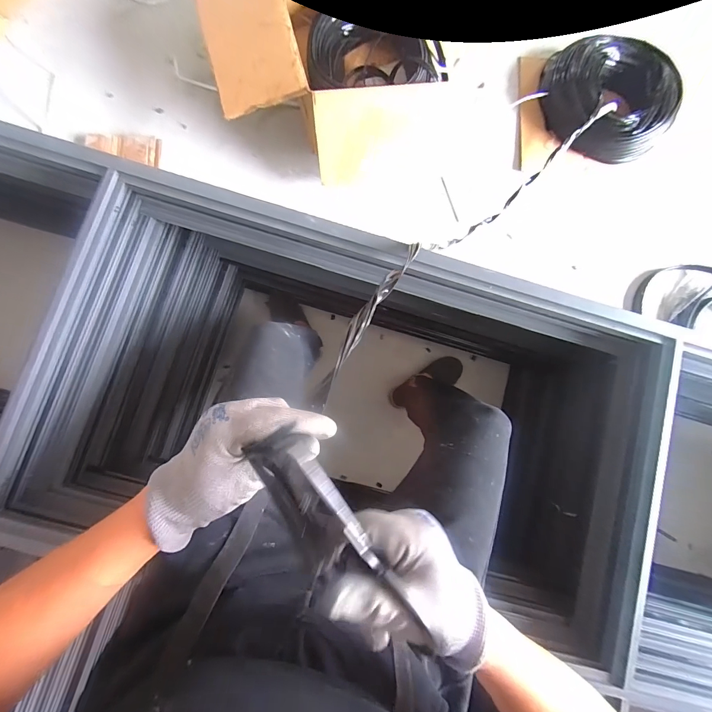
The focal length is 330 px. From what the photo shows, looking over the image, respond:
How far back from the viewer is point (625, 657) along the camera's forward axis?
20.59 inches

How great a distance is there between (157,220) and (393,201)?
0.765m

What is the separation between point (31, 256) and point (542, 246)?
175.1cm

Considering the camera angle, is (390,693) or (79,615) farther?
(390,693)

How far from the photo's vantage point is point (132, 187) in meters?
0.571

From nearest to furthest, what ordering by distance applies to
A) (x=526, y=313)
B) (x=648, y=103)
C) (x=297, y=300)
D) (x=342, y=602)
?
1. (x=342, y=602)
2. (x=526, y=313)
3. (x=297, y=300)
4. (x=648, y=103)

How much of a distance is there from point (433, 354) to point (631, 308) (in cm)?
75.4

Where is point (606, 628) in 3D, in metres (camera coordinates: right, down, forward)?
(0.422, 0.459, 0.561)

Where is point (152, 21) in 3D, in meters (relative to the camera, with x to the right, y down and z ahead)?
(-0.726, -1.195, 1.187)

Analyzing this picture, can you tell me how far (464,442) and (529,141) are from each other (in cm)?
124.8

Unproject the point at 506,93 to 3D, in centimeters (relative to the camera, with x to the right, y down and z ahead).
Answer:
(58.3, -102.0, 129.3)

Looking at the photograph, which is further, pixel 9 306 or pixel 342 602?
pixel 9 306

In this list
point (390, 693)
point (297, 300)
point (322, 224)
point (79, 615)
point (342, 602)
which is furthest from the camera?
point (297, 300)

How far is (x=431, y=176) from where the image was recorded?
1.213m

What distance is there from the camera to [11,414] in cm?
49.3

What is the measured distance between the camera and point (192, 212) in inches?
24.94

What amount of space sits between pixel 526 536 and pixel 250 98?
4.665 ft

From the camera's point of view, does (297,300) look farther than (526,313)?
Yes

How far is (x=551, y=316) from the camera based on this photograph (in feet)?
2.018

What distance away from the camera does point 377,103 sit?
106.7 centimetres

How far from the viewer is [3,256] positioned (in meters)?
1.065

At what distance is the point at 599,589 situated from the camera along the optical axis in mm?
588
